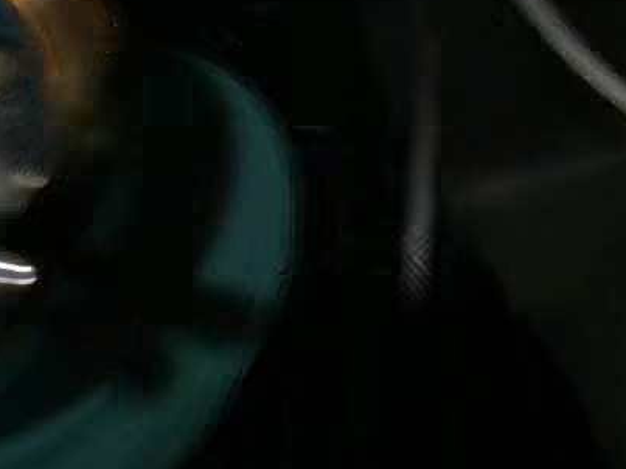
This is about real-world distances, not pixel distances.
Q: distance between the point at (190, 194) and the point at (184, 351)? 5.6 centimetres
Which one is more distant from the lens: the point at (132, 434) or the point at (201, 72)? The point at (201, 72)
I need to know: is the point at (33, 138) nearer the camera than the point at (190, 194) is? Yes
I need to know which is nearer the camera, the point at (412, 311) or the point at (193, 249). The point at (412, 311)
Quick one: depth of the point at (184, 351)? 17.6 centimetres
